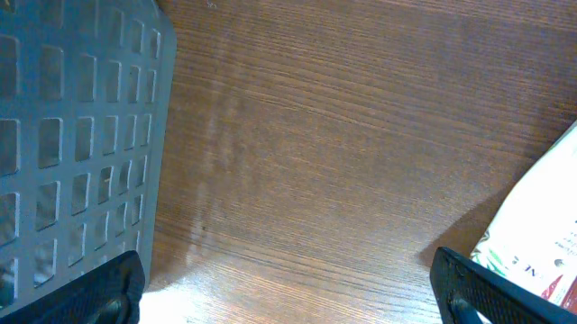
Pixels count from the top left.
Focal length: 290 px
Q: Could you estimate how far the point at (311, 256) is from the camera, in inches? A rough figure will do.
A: Approx. 12 inches
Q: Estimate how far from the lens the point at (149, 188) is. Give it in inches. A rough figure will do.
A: Approx. 12 inches
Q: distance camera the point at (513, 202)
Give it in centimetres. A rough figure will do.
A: Approx. 25 centimetres
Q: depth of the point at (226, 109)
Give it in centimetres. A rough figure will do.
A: Approx. 29 centimetres
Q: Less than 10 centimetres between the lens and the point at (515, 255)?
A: No
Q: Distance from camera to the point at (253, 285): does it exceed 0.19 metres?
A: Yes
